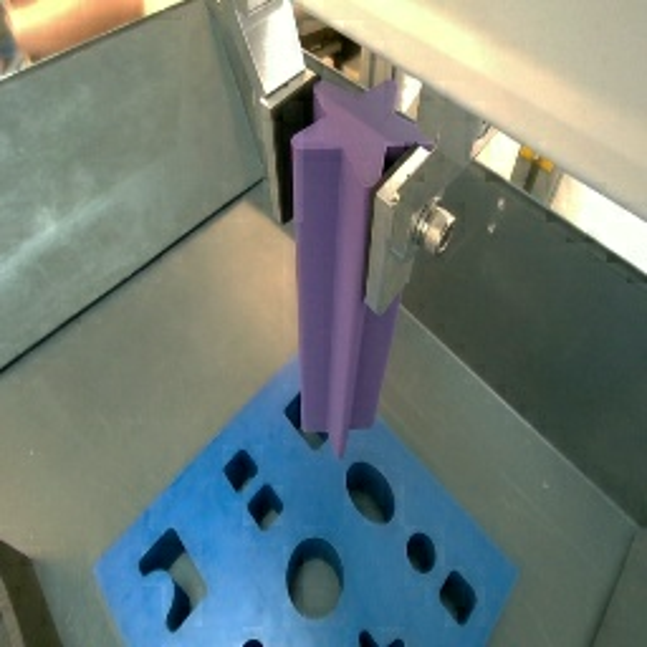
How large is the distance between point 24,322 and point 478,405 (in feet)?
1.695

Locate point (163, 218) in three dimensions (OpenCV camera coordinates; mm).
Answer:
(-204, -104, 522)

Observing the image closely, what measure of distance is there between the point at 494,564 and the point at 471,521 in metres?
0.027

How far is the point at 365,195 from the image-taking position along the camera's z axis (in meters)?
0.112

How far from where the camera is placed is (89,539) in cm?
35.8

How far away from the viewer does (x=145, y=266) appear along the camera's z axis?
0.515 meters

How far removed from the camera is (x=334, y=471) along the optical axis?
0.336 metres

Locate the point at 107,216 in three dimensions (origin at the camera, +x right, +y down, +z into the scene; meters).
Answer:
(-0.261, -0.101, 0.490)

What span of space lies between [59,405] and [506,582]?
1.466 ft

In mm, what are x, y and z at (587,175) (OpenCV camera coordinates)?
(47, -19, 68)

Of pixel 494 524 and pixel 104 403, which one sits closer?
pixel 494 524

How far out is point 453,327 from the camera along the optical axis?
44.0 cm

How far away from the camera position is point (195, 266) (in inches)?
20.26

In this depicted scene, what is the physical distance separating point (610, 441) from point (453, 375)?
0.483 ft

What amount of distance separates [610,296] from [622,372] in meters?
0.054

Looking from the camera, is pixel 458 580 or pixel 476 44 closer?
pixel 476 44

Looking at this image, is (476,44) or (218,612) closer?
(476,44)

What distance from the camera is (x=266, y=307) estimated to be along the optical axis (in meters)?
0.484

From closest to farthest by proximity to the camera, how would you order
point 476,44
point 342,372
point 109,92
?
1. point 476,44
2. point 342,372
3. point 109,92

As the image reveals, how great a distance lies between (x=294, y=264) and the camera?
0.517m

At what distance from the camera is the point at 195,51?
1.763 ft

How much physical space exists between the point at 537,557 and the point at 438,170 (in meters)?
0.351

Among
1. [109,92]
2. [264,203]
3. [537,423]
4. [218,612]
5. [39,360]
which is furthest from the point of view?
[264,203]
